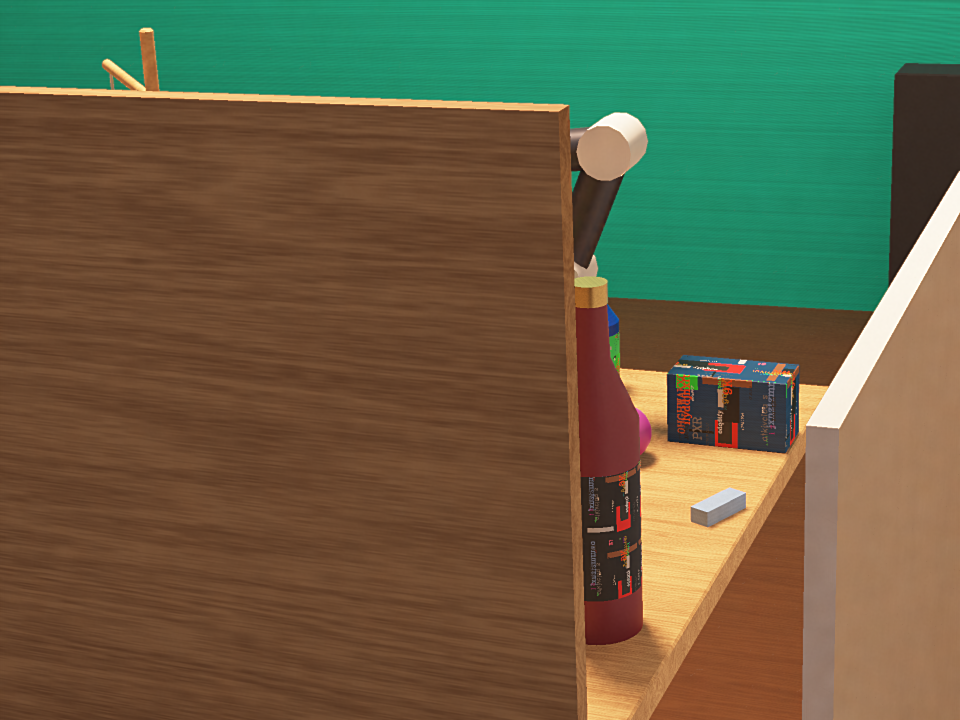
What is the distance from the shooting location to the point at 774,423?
73.63 inches

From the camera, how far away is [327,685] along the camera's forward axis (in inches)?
51.54

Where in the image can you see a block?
[718,507]

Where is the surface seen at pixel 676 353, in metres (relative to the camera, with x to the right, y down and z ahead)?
(0.481, -0.016, 4.484)

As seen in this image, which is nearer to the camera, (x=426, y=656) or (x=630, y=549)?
(x=426, y=656)

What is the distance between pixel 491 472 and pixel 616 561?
1.040ft

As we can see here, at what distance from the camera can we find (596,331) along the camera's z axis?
1444 millimetres

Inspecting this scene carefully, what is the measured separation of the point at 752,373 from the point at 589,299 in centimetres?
49.4

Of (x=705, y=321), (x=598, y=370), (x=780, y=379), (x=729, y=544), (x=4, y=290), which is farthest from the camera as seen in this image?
(x=705, y=321)

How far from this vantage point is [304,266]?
1203 mm

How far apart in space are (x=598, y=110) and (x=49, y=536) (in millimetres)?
3563

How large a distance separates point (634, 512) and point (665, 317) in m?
3.295

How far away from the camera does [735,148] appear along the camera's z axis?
469.8 centimetres

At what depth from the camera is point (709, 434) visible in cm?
190.1

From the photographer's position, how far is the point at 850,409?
3.715ft

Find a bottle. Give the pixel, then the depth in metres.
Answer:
[607,478], 1.461 metres

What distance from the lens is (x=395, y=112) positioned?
114.2cm

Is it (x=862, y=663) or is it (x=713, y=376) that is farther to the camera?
(x=713, y=376)

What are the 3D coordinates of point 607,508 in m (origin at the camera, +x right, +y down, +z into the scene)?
(0.102, 0.119, 1.470)
